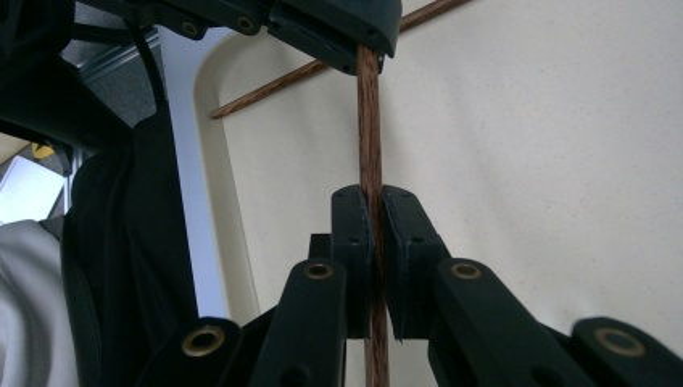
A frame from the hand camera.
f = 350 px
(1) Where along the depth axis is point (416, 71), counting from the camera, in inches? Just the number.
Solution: 6.9
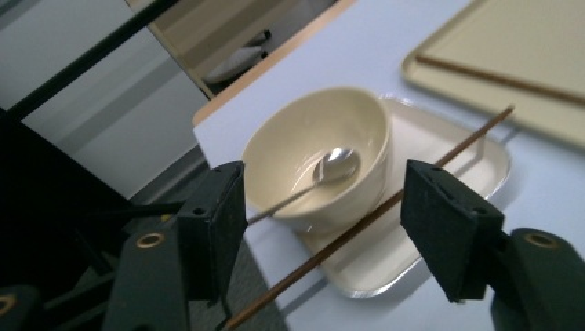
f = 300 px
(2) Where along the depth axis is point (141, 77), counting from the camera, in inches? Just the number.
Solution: 50.1
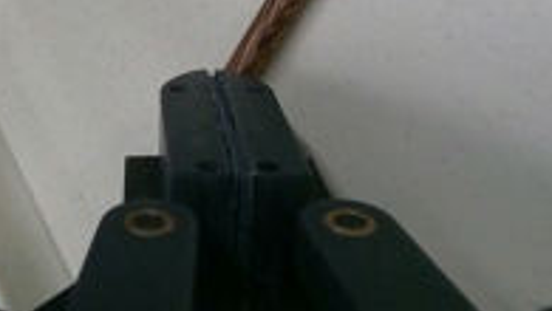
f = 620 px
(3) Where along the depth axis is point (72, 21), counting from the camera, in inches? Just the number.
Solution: 5.4
